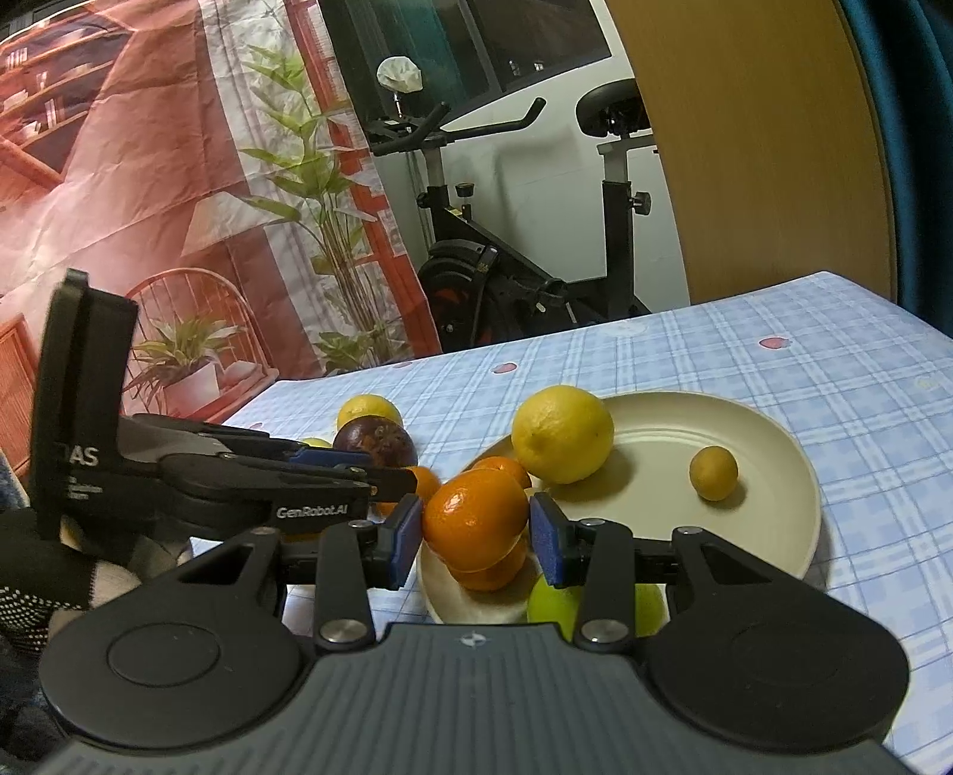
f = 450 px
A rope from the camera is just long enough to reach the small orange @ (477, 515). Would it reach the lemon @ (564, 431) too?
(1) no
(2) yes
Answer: (1) no
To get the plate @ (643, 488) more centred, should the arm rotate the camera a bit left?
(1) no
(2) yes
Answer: (1) no
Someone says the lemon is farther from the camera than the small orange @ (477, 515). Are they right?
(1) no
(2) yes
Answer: (2) yes
